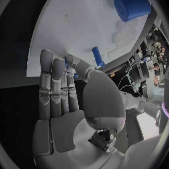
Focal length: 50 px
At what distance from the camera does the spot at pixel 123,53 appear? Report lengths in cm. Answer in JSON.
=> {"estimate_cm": 25.5}
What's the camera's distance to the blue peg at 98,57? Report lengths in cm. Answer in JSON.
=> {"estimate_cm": 11.6}
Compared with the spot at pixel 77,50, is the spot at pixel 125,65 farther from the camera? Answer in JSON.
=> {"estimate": true}
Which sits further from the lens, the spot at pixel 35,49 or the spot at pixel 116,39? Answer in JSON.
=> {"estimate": "spot at pixel 116,39"}
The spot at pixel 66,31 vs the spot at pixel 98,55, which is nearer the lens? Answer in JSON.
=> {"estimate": "spot at pixel 66,31"}
